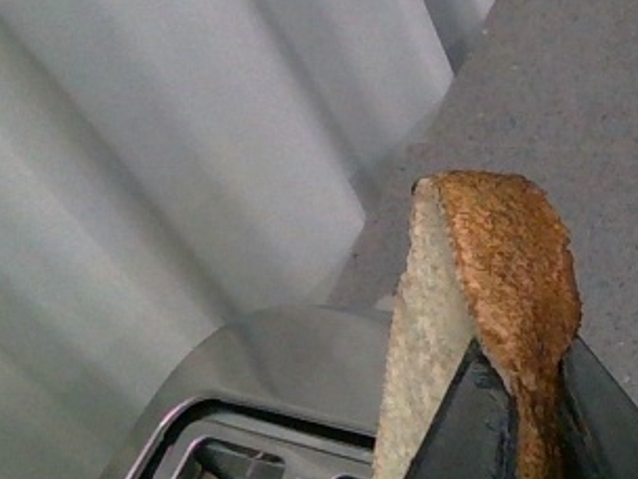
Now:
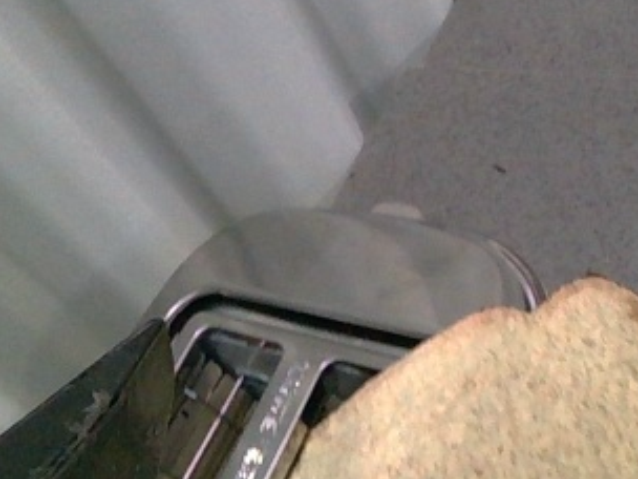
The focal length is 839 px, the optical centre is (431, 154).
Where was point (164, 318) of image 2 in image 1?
[160, 426]
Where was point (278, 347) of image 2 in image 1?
[279, 460]
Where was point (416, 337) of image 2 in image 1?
hidden
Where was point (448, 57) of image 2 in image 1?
[451, 132]
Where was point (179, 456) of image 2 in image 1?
out of view
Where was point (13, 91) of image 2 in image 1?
[5, 180]
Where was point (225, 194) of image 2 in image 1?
[224, 278]
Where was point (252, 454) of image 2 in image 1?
out of view
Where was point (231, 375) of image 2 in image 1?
out of view
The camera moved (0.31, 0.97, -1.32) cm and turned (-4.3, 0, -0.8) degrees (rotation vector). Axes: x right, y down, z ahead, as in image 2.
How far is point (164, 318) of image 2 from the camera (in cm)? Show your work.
Same point in image 1: (160, 426)
Lens distortion: small
Corrected for the turn = (160, 426) rotated by (4.3, 0, 0.8) degrees = (162, 354)
Shift in y = 354 - 318 = 36 px
Pixels from centre = 354 - 154 = 200 px
Depth = (focal length × move down - pixels from centre × move ahead) / shift = (839 × 0.97 - 200 × (-1.32)) / 36 = (813.83 - (-264)) / 36 = 1077.83 / 36 = 29.9 cm
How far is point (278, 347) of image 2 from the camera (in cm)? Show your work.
Same point in image 1: (279, 460)
Lens distortion: small
Corrected for the turn = (279, 460) rotated by (4.3, 0, 0.8) degrees = (279, 388)
Shift in y = 388 - 347 = 41 px
Pixels from centre = 388 - 154 = 234 px
Depth = (focal length × move down - pixels from centre × move ahead) / shift = (839 × 0.97 - 234 × (-1.32)) / 41 = (813.83 - (-308.88)) / 41 = 1122.71 / 41 = 27.4 cm
